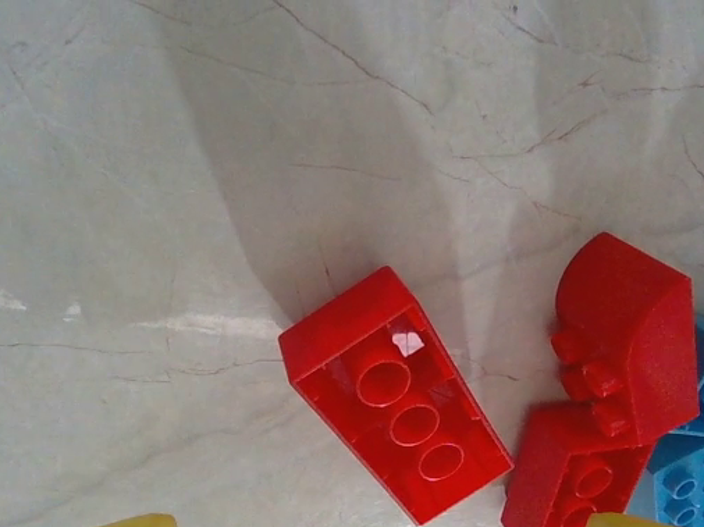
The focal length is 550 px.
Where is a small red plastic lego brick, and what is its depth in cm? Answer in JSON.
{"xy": [368, 362], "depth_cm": 11.9}
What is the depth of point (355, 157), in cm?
11.8
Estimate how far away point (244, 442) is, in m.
0.15
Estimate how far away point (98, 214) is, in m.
0.11
